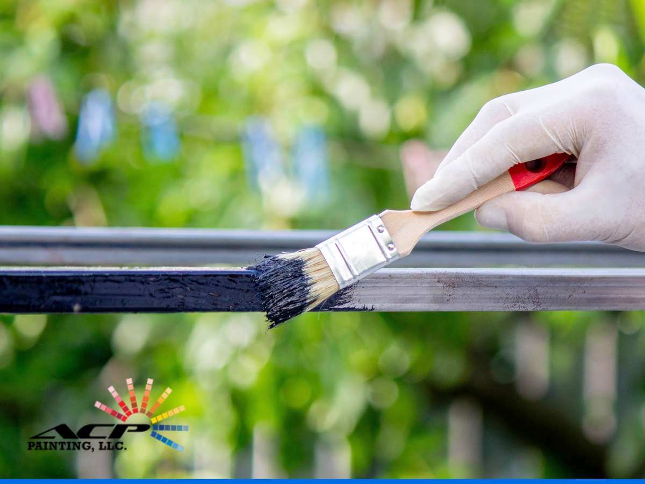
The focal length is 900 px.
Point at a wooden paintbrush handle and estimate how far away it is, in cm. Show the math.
Pixel: (502, 184)
Opposite edges: (391, 235), (568, 155)
Size in pixels = √((568 − 391)² + (235 − 155)²) = 194 px
Actual size ≈ 10.1 cm
Depth = focal length × actual size / size in pixels = 900 × 10.1 / 194 = 46.9 cm
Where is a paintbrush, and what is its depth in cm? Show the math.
Pixel: (371, 246)
Opposite edges: (260, 297), (567, 155)
Size in pixels = √((567 − 260)² + (297 − 155)²) = 338 px
Actual size ≈ 16.5 cm
Depth = focal length × actual size / size in pixels = 900 × 16.5 / 338 = 43.9 cm
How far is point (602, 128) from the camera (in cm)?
46.0
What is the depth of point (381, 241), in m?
0.437
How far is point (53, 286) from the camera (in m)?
0.407
